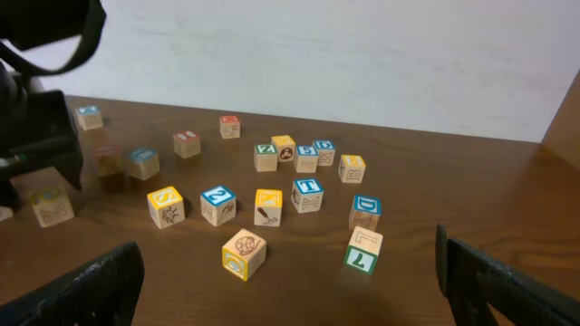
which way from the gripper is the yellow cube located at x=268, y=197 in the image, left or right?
left

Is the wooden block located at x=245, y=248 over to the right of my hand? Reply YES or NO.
NO

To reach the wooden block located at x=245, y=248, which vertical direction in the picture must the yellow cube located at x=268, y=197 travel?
down

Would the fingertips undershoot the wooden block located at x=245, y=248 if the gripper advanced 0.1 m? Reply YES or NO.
YES

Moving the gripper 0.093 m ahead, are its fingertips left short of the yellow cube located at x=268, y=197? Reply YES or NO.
YES

